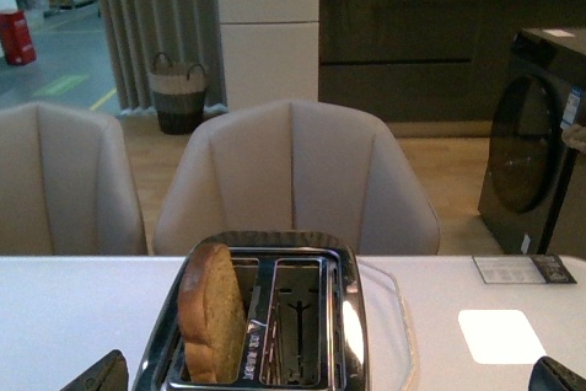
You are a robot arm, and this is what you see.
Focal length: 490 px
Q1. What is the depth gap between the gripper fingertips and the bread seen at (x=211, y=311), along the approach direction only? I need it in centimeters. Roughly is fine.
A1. Roughly 19 cm.

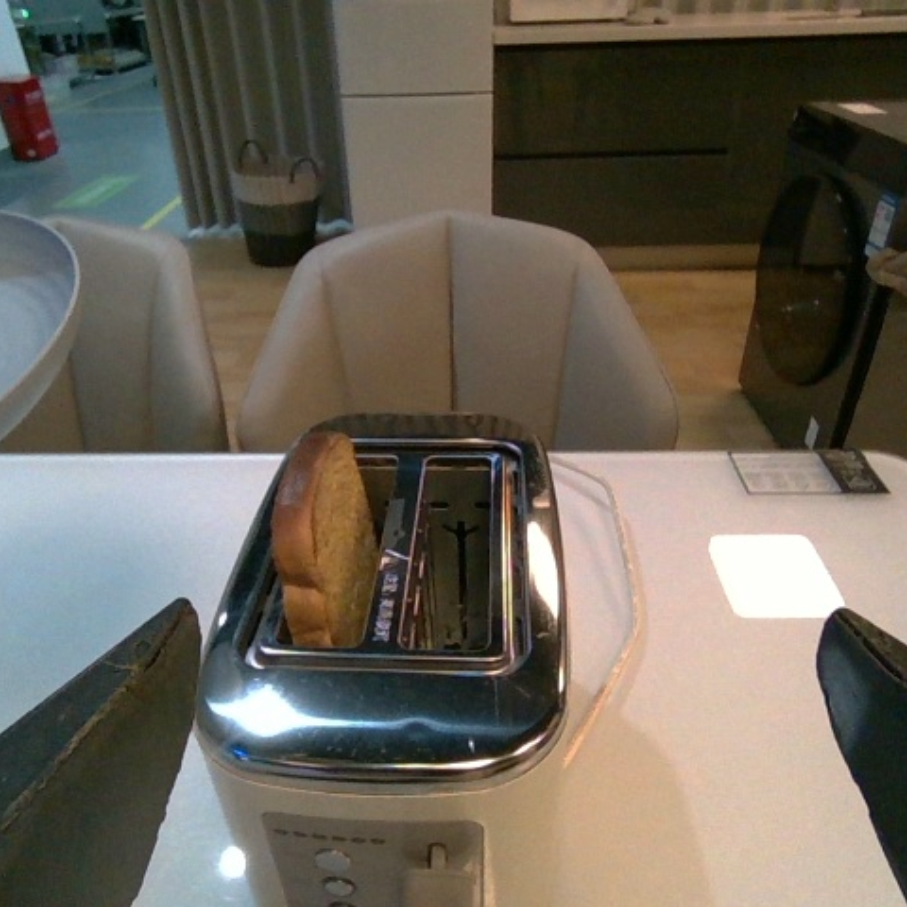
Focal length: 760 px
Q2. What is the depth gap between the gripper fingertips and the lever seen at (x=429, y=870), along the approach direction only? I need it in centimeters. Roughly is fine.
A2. Roughly 10 cm.

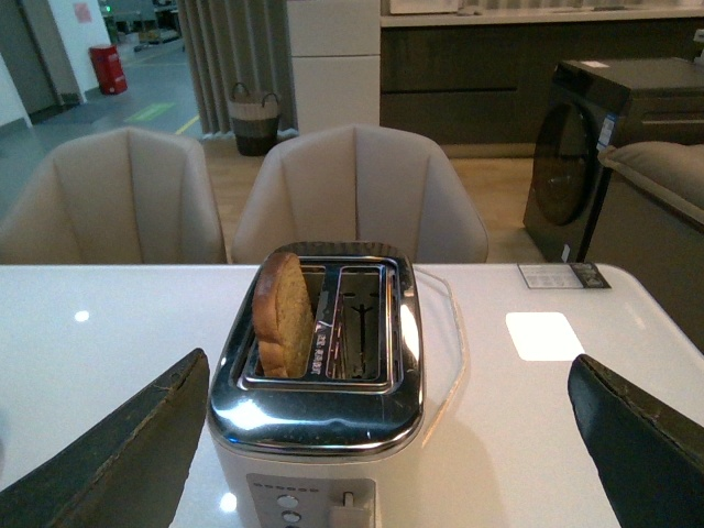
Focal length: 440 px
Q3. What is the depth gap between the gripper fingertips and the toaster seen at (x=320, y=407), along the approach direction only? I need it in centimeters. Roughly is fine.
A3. Roughly 12 cm.

